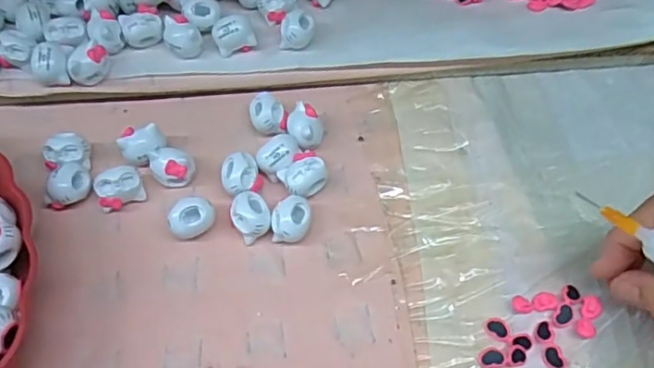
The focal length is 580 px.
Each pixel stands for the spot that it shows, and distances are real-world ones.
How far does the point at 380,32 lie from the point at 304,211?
143mm

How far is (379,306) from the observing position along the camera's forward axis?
300 millimetres

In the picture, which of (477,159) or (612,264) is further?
(477,159)

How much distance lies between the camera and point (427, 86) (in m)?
0.377

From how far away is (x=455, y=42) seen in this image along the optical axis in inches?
14.81

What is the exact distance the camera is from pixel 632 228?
0.795ft

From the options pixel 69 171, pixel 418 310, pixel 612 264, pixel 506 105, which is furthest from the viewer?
pixel 506 105

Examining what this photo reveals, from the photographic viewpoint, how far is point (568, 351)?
11.21 inches

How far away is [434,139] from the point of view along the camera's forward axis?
1.158 ft

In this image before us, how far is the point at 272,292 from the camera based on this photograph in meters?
0.306

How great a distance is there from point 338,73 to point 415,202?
102 millimetres

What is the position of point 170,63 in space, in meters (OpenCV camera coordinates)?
(-0.101, -0.078, 0.374)

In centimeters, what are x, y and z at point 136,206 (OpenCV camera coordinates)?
(-11.1, 1.3, 33.6)

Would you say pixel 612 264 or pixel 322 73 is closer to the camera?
pixel 612 264

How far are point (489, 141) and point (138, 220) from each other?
0.213m

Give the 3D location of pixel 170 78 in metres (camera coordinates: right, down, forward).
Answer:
(-0.100, -0.068, 0.370)

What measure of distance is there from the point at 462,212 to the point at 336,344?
0.103 metres

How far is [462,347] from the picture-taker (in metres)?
0.286

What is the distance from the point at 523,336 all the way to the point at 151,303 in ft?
0.627

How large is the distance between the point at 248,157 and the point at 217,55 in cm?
8.5

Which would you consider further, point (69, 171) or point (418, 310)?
point (69, 171)

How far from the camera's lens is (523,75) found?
381mm

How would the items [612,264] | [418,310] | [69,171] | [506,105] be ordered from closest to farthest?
[612,264] → [418,310] → [69,171] → [506,105]
